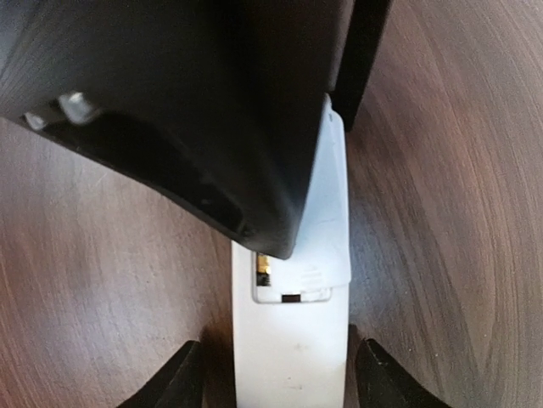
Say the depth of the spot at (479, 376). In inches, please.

3.9

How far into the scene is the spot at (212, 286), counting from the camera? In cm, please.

9.9

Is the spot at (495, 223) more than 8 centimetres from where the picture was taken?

Yes.

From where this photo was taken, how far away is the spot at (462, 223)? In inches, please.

4.3

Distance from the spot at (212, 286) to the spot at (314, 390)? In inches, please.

2.0

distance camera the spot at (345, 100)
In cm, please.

9.2

